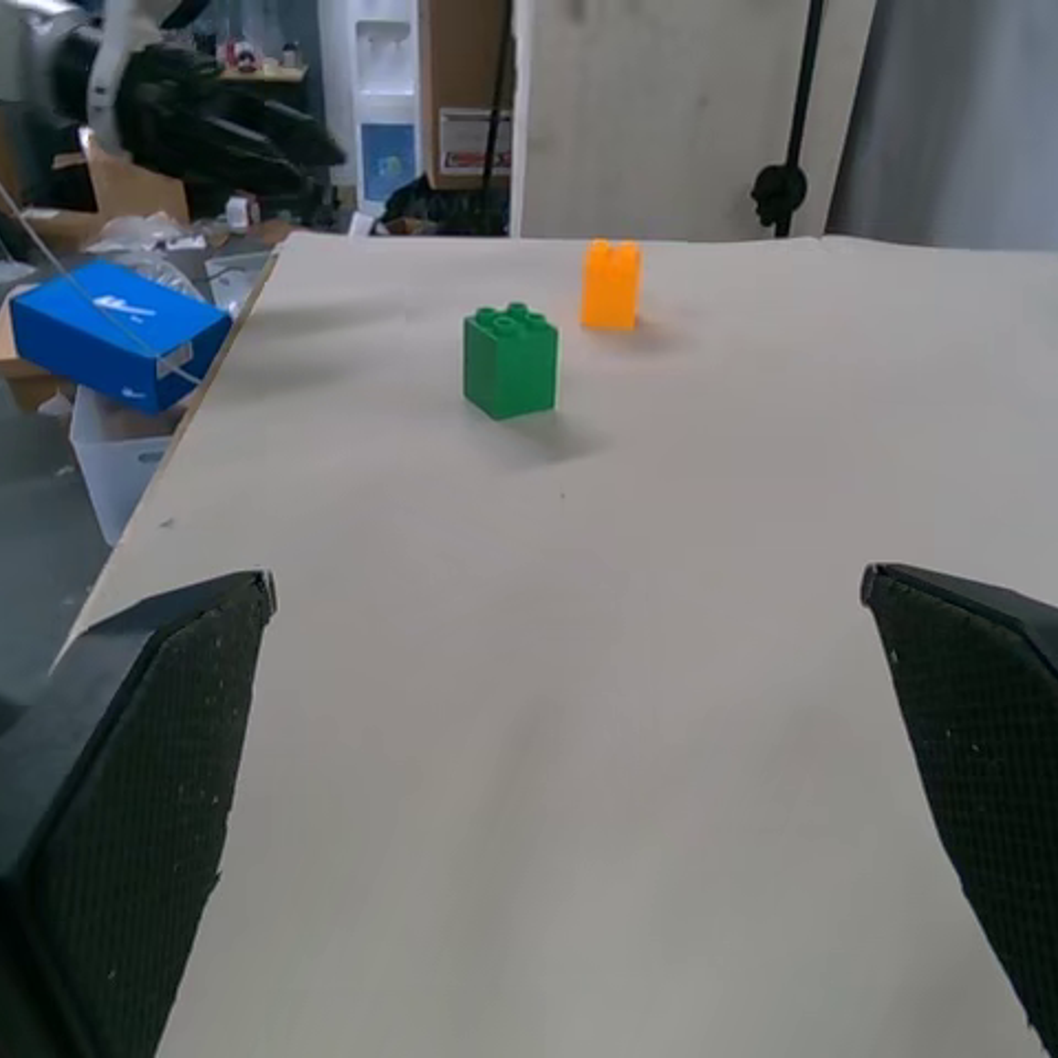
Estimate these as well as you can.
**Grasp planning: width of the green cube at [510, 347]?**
For the green cube at [510, 347], the width is 4.2 cm.

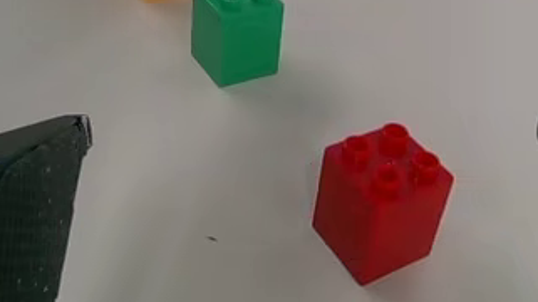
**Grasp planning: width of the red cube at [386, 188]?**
For the red cube at [386, 188], the width is 5.0 cm.

